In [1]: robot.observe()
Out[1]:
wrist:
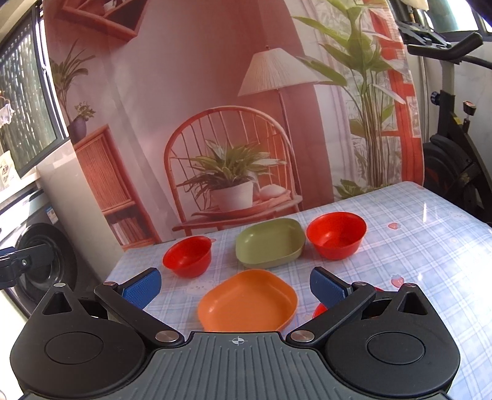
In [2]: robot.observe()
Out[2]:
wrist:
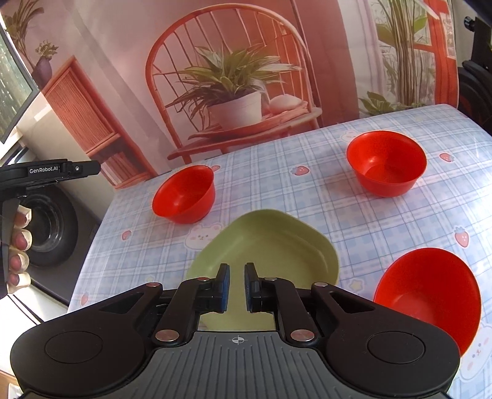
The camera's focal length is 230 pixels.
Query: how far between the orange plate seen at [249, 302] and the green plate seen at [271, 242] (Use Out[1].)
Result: Somewhere around 6.9 inches.
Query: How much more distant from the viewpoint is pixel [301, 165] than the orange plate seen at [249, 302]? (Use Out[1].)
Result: 13.3 inches.
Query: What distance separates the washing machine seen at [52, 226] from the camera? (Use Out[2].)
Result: Close to 41.3 inches.
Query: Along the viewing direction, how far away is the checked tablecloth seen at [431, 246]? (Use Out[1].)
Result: 12.9 inches from the camera.
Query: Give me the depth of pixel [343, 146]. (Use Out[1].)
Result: Close to 26.5 inches.
